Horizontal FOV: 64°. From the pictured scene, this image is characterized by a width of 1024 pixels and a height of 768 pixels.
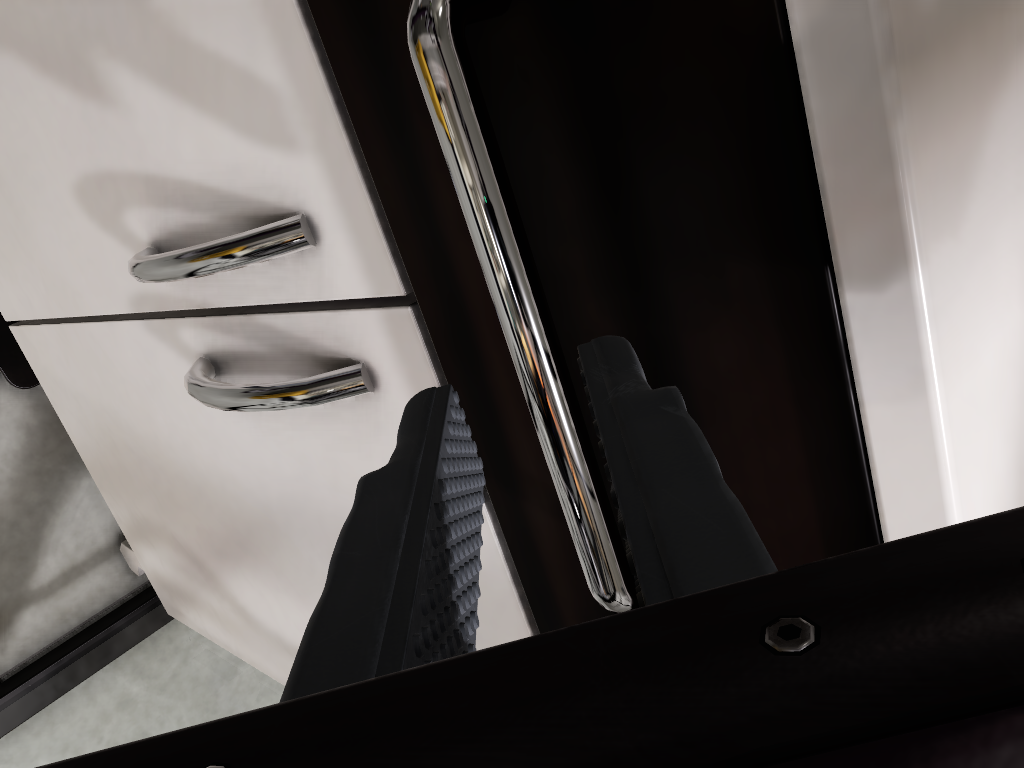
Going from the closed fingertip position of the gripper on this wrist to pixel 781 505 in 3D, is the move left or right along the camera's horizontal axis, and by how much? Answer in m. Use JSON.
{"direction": "right", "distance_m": 0.075}

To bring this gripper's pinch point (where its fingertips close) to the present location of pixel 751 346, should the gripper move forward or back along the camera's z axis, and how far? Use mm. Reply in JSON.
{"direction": "forward", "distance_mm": 36}

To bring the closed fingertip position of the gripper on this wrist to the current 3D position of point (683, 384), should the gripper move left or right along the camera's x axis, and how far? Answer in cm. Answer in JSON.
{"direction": "right", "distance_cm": 4.7}

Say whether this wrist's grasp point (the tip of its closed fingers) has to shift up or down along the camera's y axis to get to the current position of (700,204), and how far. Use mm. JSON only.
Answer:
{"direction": "up", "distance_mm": 52}

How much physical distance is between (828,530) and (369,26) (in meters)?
0.208

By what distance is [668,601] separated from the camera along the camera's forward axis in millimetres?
74

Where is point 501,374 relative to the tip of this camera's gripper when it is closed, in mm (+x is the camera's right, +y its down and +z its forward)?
(-8, -10, 115)

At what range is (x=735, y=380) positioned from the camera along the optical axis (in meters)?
0.231

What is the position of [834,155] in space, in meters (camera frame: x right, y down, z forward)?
(0.068, -0.048, 0.175)

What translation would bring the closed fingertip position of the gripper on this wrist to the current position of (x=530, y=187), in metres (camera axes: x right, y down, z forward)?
(0.002, -0.065, 0.063)

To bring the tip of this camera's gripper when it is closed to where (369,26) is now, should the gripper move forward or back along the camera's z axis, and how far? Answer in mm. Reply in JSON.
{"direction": "forward", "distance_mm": 78}

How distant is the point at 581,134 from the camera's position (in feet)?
0.745

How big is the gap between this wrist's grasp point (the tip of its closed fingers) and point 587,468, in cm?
6.8

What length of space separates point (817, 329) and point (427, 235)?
0.467 feet

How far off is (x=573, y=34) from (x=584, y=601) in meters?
0.214

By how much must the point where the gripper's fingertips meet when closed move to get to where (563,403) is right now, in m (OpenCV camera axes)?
(0.011, 0.000, 0.055)

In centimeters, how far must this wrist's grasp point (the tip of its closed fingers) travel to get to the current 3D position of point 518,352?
5.2

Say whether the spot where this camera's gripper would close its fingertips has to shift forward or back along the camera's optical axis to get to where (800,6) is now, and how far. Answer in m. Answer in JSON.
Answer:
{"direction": "back", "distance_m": 0.019}

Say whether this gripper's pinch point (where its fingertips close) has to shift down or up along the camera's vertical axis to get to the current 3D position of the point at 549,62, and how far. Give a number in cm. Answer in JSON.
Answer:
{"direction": "up", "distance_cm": 9.3}

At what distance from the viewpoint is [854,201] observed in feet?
0.581
